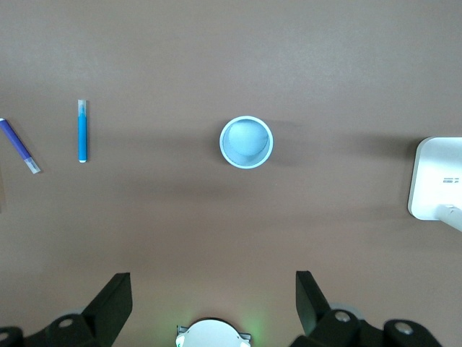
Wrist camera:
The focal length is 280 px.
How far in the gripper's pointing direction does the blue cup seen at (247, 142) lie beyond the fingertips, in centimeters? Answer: Roughly 40.5 centimeters ahead of the tips.
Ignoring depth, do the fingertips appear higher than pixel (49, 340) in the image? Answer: Yes.
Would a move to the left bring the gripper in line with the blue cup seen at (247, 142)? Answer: no
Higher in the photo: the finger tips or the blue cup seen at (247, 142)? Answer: In the photo, the blue cup seen at (247, 142) appears higher than the finger tips.
